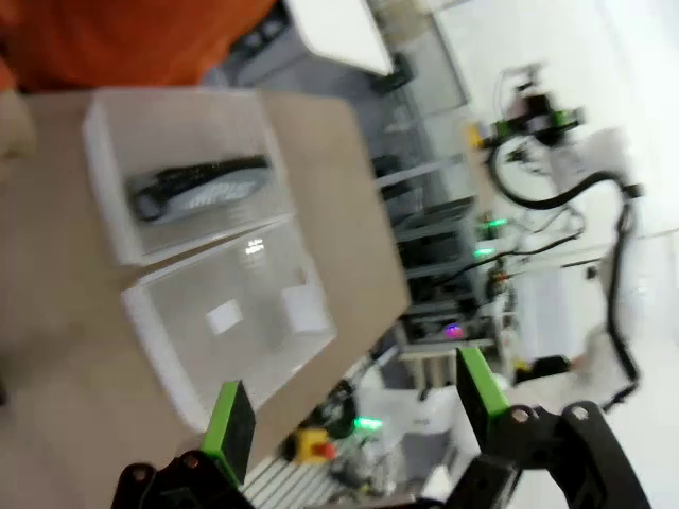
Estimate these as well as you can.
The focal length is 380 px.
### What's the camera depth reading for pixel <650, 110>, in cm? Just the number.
284

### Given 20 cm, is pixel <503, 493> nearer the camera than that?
Yes.

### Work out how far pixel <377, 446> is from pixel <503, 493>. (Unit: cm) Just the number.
99

